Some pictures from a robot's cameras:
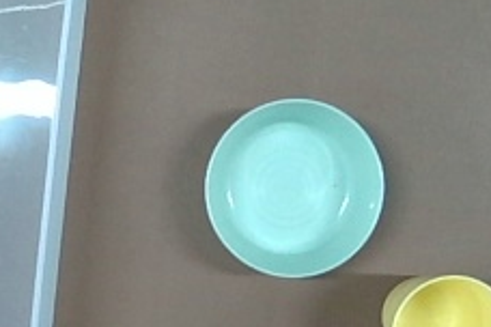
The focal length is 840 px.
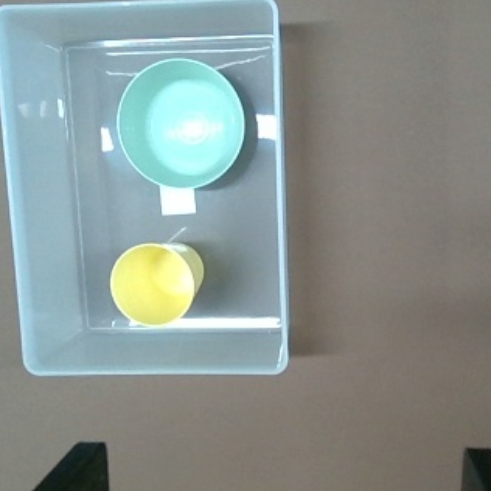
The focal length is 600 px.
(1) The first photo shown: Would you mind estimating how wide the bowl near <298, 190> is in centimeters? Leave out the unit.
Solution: 12.2
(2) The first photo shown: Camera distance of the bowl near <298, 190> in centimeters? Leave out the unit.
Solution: 60.5
